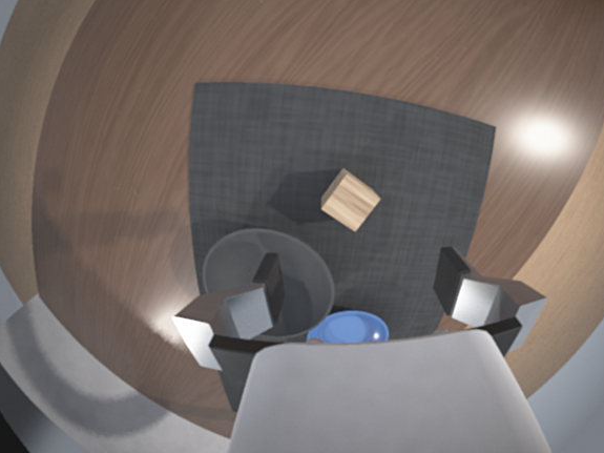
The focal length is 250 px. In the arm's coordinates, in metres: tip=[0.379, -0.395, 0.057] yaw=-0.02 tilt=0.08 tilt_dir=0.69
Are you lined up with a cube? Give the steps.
Cube: pixel (349, 200)
Where the gripper would land: (343, 210)
Gap right in the image: about 0.005 m
Gap up in the image: about 0.008 m
Image right, in the arm's axes = (cos(yaw), sin(yaw)) = (cos(-0.02), sin(-0.02)) = (1.000, -0.020)
Image up, in the arm's axes = (-sin(yaw), cos(yaw)) = (0.020, 1.000)
Move = gap right * image right + gap up * image up = 0.005 * (1.000, -0.020) + 0.008 * (0.020, 1.000) = (0.005, 0.008) m
New position = tip + move = (0.379, -0.395) + (0.005, 0.008) = (0.384, -0.387) m
Distance to move = sqrt(0.005^2 + 0.008^2) = 0.009 m
Lined up (within 0.02 m)? 0.009 < 0.02, so yes
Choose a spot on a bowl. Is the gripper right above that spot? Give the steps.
Bowl: pixel (296, 272)
Where the gripper would land: (343, 210)
Gap right in the image: about -0.050 m
Gap up in the image: about -0.080 m
Image right, in the arm's axes = (cos(yaw), sin(yaw)) = (cos(-0.02), sin(-0.02)) = (1.000, -0.020)
Image up, in the arm's axes = (-sin(yaw), cos(yaw)) = (0.020, 1.000)
Move = gap right * image right + gap up * image up = -0.050 * (1.000, -0.020) + (-0.080) * (0.020, 1.000) = (-0.052, -0.079) m
New position = tip + move = (0.379, -0.395) + (-0.052, -0.079) = (0.327, -0.474) m
Distance to move = sqrt((-0.052)^2 + (-0.079)^2) = 0.095 m
Lined up (within 0.02 m)? 0.095 >= 0.02, so no
